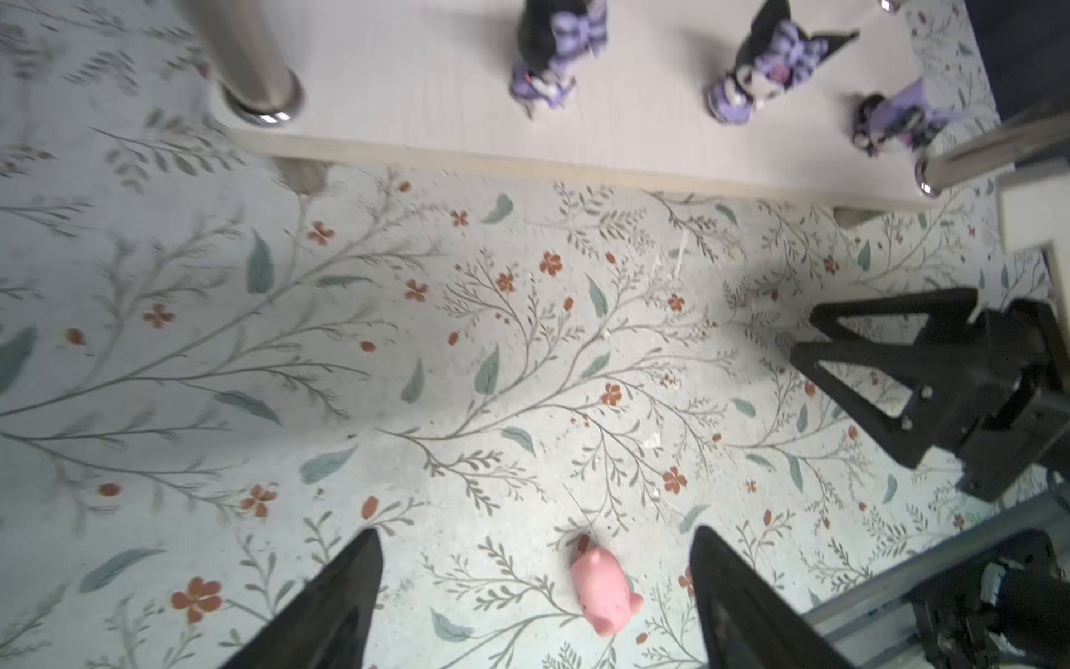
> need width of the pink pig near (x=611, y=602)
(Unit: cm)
about 3.0 cm
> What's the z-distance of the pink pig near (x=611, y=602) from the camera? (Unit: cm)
about 21.7 cm
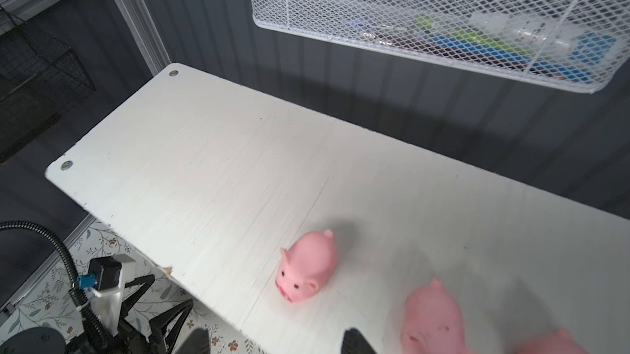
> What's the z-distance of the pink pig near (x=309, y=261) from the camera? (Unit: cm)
about 17.2 cm
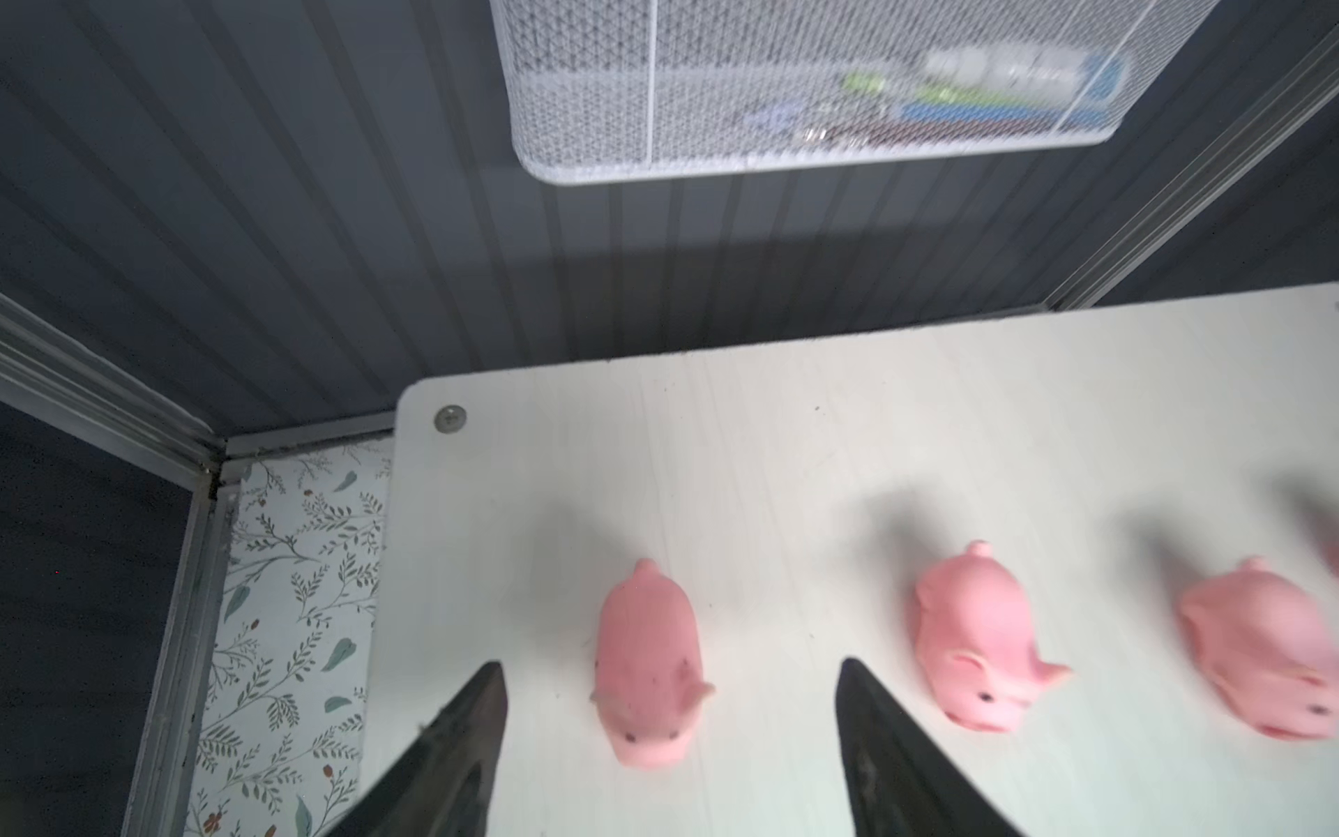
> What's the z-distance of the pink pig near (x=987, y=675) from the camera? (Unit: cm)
about 13.3 cm
